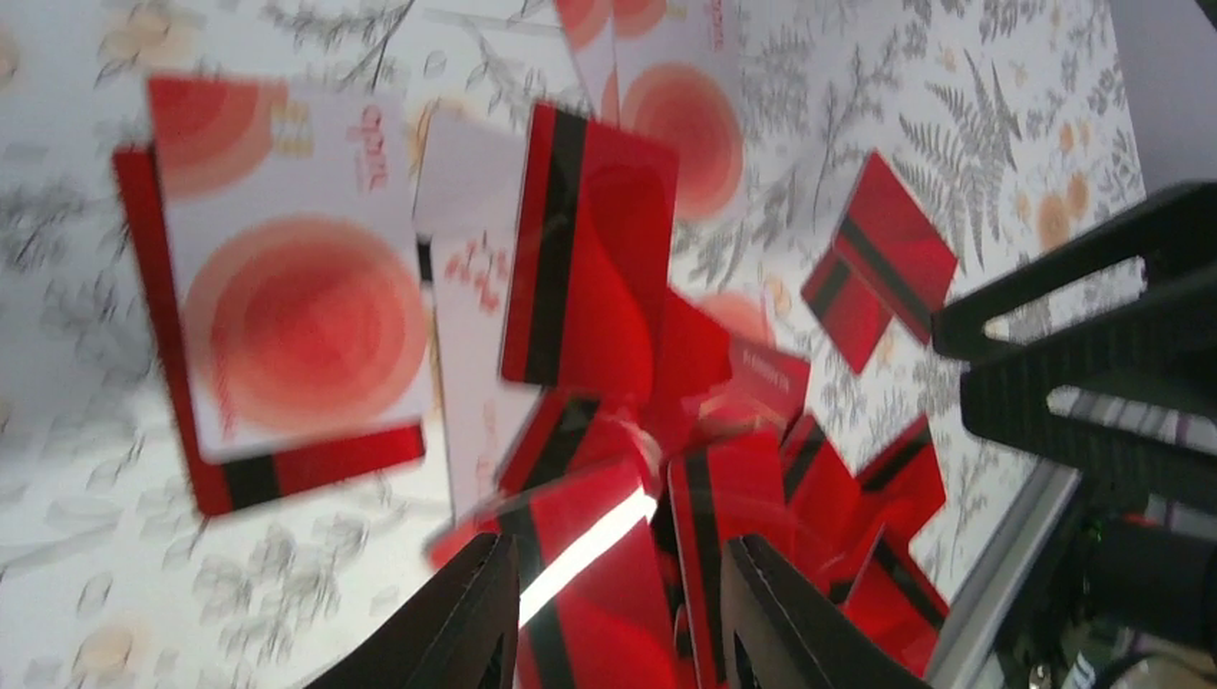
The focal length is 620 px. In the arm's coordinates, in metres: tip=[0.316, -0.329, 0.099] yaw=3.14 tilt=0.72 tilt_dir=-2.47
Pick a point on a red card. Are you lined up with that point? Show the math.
Red card: pixel (593, 244)
Where the gripper would land if lowered straight down: (437, 468)
Gap right in the picture ≈ 0.050 m
Gap up in the picture ≈ 0.064 m
Picture right, in the arm's axes = (cos(yaw), sin(yaw)) = (cos(3.14), sin(3.14)) = (-1.000, 0.002)
Picture up, in the arm's axes = (-sin(yaw), cos(yaw)) = (-0.002, -1.000)
Move = gap right * picture right + gap up * picture up = 0.050 * (-1.000, 0.002) + 0.064 * (-0.002, -1.000) = (-0.050, -0.064) m
New position = tip + move = (0.316, -0.329) + (-0.050, -0.064) = (0.266, -0.393) m
Length of the move = sqrt((-0.050)^2 + (-0.064)^2) = 0.081 m
Lined up (within 0.02 m)? 0.081 >= 0.02, so no
